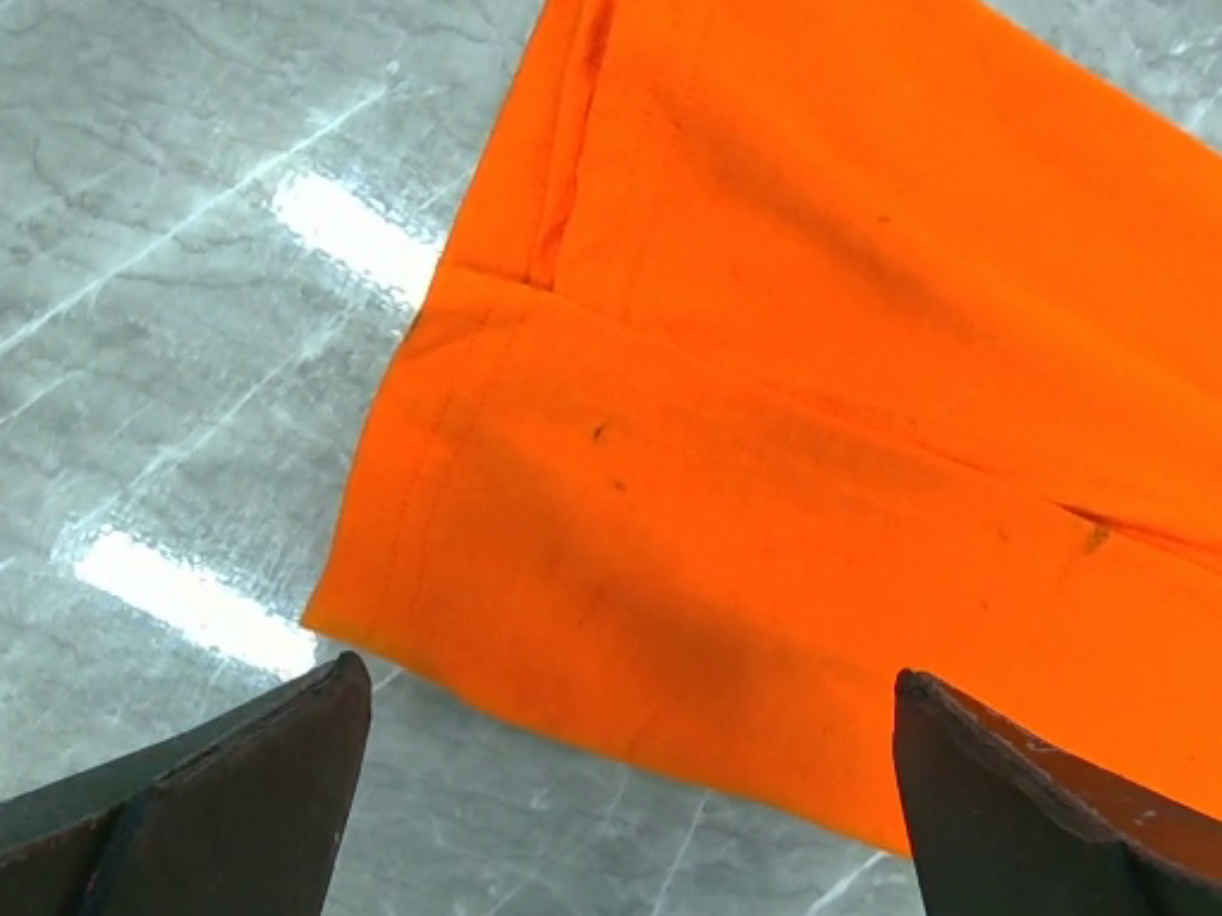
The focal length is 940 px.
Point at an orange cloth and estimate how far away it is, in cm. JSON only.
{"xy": [850, 350], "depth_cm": 23.3}
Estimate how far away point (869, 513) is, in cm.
24.0
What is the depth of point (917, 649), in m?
0.249
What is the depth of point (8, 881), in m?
0.069
